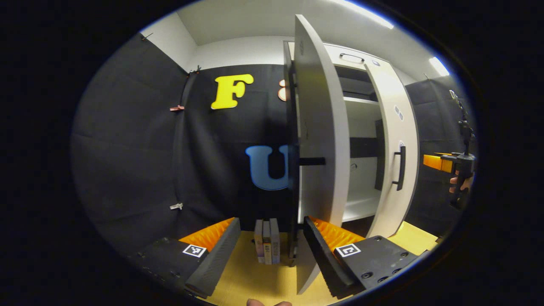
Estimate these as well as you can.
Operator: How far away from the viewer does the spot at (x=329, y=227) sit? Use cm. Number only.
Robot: 10.9
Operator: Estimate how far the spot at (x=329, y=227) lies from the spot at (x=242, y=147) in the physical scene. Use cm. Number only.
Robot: 76.4
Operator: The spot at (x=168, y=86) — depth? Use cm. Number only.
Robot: 56.7
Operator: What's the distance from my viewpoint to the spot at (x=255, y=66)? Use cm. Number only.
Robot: 82.8
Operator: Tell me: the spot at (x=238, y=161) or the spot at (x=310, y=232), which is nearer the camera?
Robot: spot at (x=310, y=232)
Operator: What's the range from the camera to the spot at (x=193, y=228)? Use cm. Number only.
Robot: 72.5
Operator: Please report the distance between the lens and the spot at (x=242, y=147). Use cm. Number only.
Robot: 82.3
